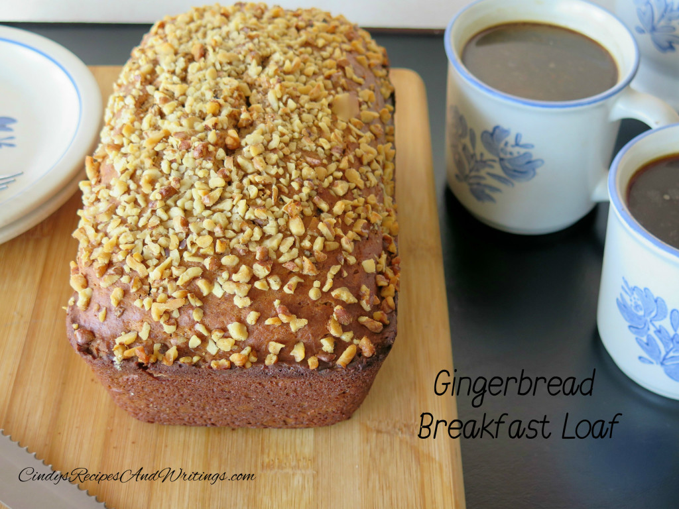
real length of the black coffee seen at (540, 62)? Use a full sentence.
In real life, the black coffee seen at (540, 62) is about 7.4 centimeters long.

